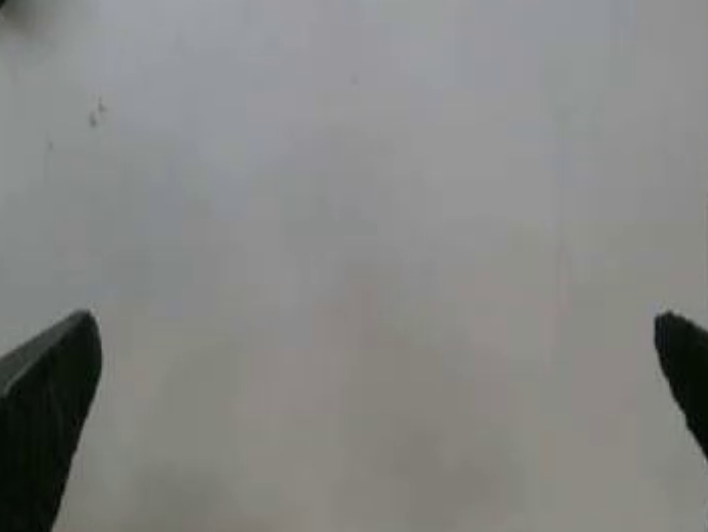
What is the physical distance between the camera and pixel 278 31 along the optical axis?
48.6 cm

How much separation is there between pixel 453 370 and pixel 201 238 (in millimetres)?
220

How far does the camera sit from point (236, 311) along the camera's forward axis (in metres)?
0.53

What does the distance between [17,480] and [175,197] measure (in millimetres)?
435

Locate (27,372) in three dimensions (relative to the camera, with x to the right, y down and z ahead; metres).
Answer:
(-0.047, 0.011, 0.091)

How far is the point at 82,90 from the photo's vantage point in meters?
0.48

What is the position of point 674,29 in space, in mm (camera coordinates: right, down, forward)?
(230, -127, 503)

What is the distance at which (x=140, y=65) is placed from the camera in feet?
1.59

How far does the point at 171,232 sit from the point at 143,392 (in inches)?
4.27

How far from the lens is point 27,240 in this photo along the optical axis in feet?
1.66

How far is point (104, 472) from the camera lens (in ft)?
1.81

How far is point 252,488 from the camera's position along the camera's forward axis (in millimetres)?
564

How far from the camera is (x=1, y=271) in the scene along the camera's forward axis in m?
0.51

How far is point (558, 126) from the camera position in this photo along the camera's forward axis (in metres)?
0.51

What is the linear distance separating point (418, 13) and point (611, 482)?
0.34 meters

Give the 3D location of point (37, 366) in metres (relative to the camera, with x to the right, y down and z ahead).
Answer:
(-0.047, 0.011, 0.094)

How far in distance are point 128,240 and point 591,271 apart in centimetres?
36.7

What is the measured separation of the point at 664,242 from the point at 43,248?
490 millimetres
